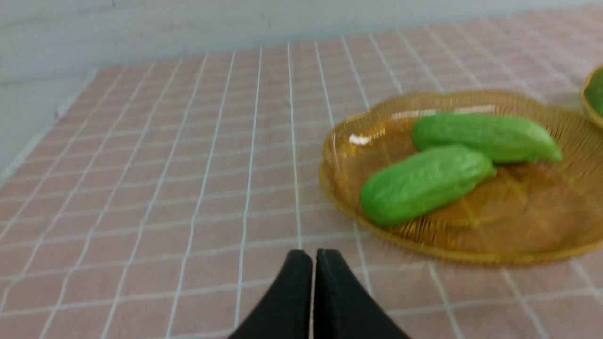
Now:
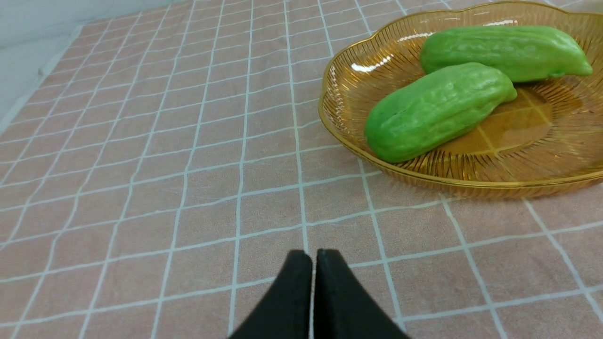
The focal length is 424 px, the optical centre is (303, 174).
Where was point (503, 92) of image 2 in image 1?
[483, 173]
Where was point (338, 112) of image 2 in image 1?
[336, 177]
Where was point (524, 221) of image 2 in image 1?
[500, 287]
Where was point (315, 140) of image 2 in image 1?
[314, 199]
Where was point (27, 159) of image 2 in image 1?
[39, 196]
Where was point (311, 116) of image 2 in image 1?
[311, 176]
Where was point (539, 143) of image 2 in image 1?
[514, 217]
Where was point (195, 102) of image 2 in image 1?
[203, 154]
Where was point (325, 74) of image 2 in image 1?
[326, 142]
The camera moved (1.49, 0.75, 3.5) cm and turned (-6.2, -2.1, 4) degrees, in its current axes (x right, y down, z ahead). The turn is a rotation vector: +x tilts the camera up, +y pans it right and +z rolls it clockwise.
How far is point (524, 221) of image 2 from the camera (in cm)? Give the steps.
Match in image 1: (500, 287)
Lens distortion: small
Without the rotation = (500, 287) rotated by (6.2, 2.1, -4) degrees = (521, 226)
Disparity in y = 226 - 221 = 5 px, too small to triangulate
Estimated depth: about 26.2 cm
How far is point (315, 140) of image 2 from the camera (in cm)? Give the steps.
Match in image 1: (314, 199)
Lens distortion: small
Without the rotation = (314, 199) rotated by (6.2, 2.1, -4) degrees = (330, 152)
Disparity in x = 330 - 315 = 15 px
Pixels from centre = 330 - 303 = 27 px
Depth = (focal length * move right - pixels from centre * move ahead) / disparity = (424 * 1.49 - 27 * 3.5) / 15 = (631.76 - 94.5) / 15 = 537.26 / 15 = 35.8 cm
